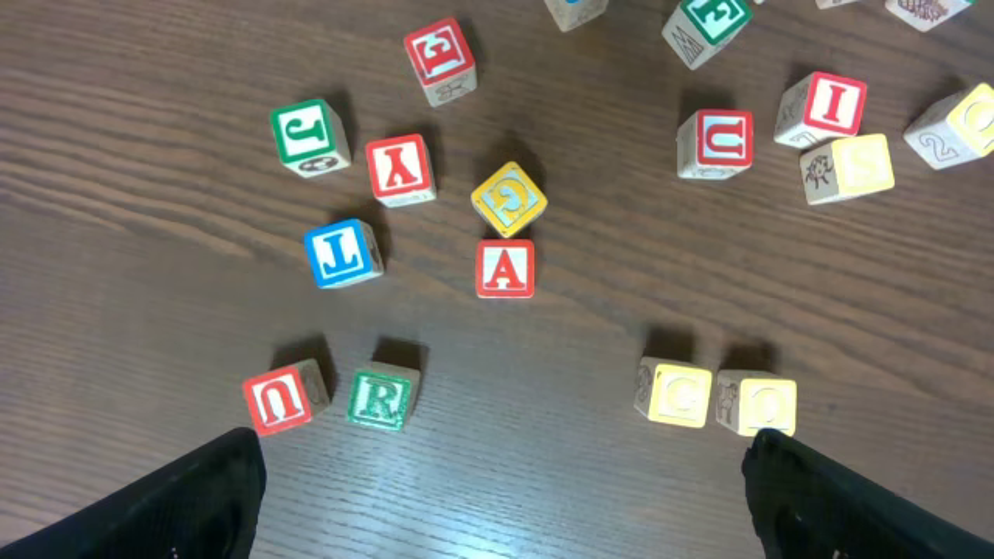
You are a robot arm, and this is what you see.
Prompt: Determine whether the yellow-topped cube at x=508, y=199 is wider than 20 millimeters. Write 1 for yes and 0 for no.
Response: 1

